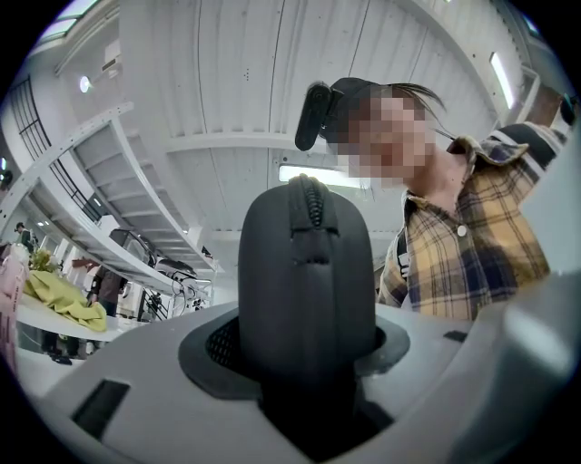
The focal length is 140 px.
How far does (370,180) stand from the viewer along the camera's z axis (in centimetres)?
189.9

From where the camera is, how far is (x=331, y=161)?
173.4 centimetres

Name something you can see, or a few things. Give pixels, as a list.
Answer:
- zipper track (312,204)

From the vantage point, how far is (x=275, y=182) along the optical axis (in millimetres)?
1910
